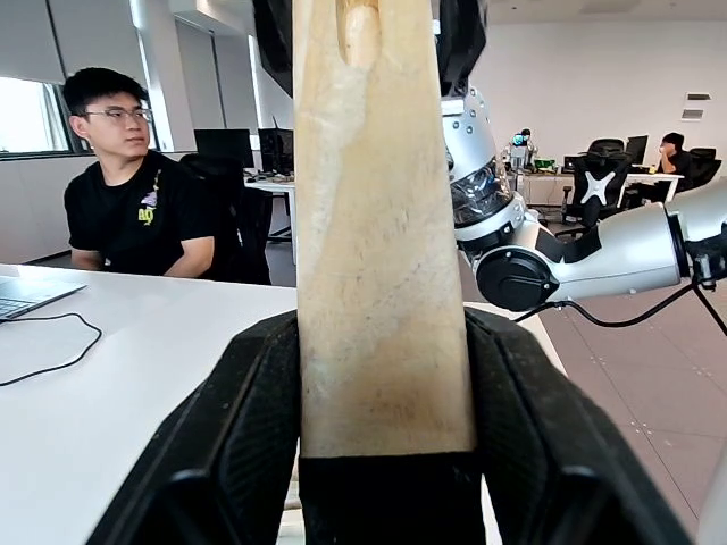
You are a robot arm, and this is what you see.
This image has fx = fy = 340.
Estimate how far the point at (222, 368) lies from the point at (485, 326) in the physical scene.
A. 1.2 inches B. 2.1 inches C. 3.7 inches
B
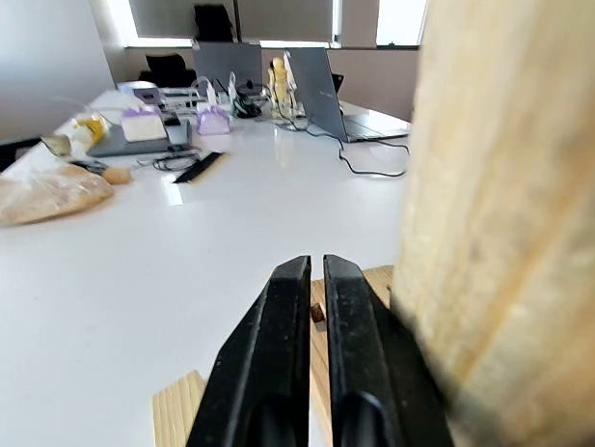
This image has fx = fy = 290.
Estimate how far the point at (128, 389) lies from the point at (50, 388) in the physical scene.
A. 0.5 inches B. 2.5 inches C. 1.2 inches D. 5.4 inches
B
